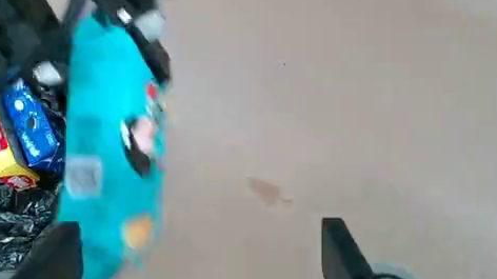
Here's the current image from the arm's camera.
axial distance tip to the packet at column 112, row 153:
1.8 centimetres
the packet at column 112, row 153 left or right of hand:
left
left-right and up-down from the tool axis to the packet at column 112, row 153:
left: 4.0 centimetres, then up: 2.2 centimetres
